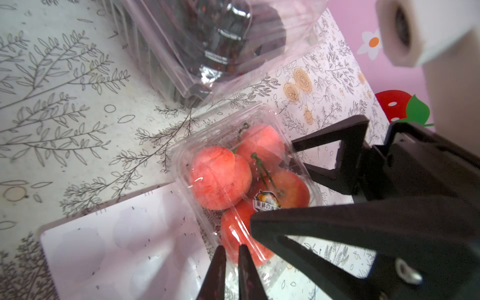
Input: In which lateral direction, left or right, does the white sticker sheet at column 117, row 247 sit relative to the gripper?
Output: Left
